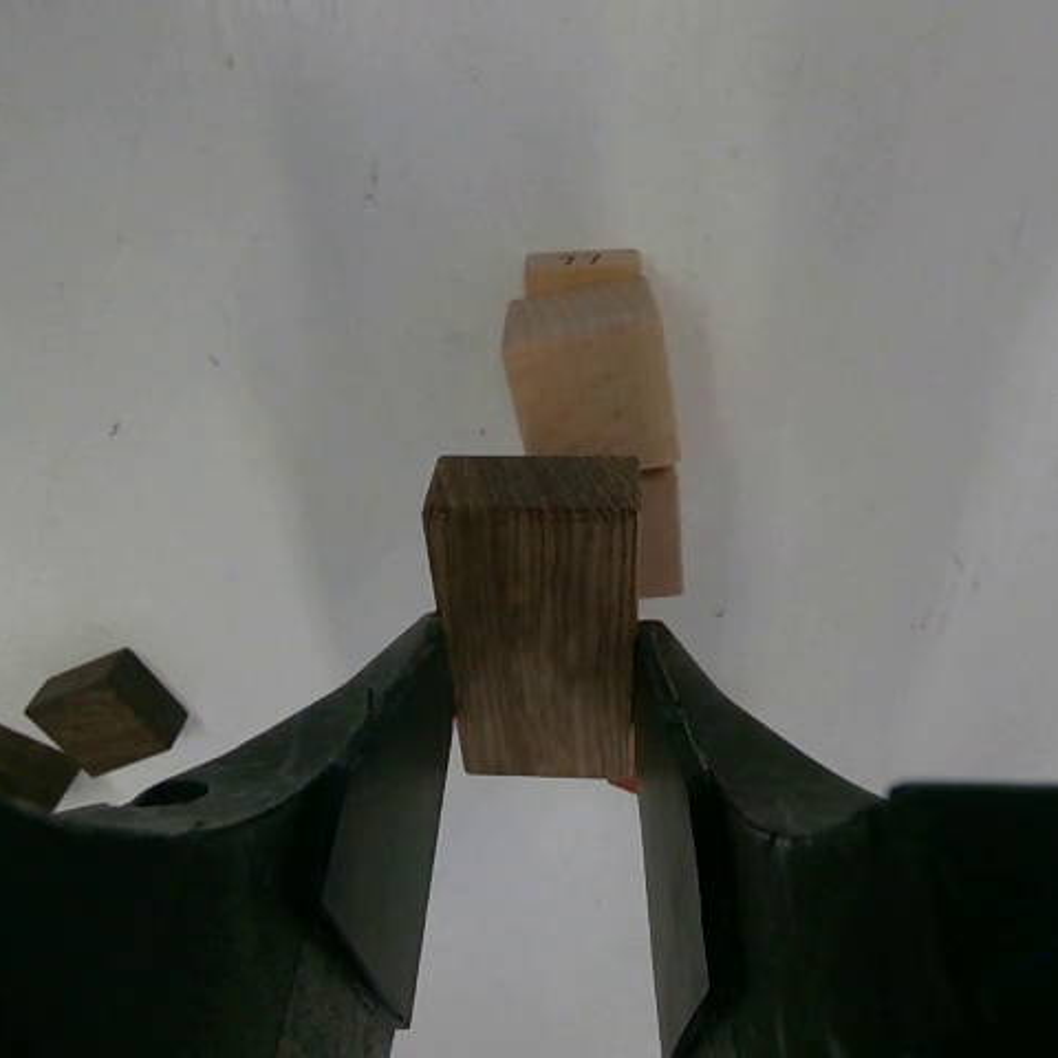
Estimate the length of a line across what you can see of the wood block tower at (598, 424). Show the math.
Actual span ≈ 2.9 cm
Edges: (522, 435), (675, 415)
Span in pixels = sqrt((675 - 522)^2 + (435 - 415)^2) = 154 px
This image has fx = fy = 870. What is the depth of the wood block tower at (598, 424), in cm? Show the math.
Distance from the camera = focal length * actual span / span in pixels = 870 * 2.9 / 154 = 16.4 cm
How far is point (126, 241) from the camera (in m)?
0.186
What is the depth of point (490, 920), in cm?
31.6
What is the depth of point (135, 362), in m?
0.200
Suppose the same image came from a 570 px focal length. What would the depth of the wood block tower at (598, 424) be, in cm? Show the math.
Distance from the camera = focal length * actual span / span in pixels = 570 * 2.9 / 154 = 10.7 cm
